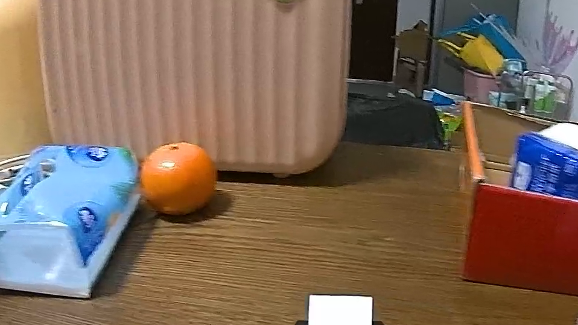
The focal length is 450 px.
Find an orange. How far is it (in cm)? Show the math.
Position in the image: (178, 177)
Endpoints: (178, 142), (178, 216)
Span in pixels = 216 - 142 = 74 px
True span ≈ 6.0 cm
Depth = focal length * true span / span in pixels = 450 * 6.0 / 74 = 36.5 cm
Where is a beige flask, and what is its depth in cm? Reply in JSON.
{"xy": [11, 29], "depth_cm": 36.2}
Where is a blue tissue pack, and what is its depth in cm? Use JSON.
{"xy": [53, 216], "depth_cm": 23.2}
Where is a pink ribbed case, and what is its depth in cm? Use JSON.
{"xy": [198, 47], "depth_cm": 35.5}
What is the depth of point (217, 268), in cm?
29.5
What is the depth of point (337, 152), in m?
0.501
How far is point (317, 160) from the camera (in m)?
0.406
